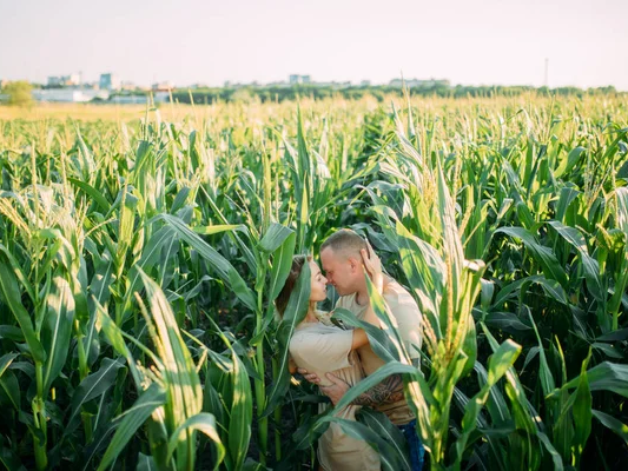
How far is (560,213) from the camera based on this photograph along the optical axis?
120 inches

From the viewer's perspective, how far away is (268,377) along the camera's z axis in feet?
12.0

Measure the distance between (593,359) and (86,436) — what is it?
7.98 ft

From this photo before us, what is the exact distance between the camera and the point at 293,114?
15.8m

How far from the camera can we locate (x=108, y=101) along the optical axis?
48489 millimetres

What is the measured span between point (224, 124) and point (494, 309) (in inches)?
455

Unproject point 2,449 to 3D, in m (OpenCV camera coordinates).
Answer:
(-1.21, 0.83, 2.00)

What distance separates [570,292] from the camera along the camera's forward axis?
2821mm

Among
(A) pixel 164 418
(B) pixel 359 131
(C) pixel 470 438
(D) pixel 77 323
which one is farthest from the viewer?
(B) pixel 359 131

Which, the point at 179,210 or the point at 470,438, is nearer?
the point at 470,438

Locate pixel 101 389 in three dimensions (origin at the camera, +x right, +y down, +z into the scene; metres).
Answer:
(-0.87, 0.63, 2.11)

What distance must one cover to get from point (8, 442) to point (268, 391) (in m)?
1.29

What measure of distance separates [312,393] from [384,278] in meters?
0.85

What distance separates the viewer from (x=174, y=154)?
394 cm

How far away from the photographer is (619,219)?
2.45 meters

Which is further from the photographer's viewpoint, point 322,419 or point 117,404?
point 117,404

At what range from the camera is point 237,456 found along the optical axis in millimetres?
1822

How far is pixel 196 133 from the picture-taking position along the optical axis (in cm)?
407

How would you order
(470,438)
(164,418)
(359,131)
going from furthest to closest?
(359,131) > (470,438) > (164,418)

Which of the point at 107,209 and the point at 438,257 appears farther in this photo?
the point at 107,209

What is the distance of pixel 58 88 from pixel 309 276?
276ft

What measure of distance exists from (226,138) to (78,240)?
6.77m

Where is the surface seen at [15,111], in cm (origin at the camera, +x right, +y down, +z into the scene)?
(-1969, -821, 3389)
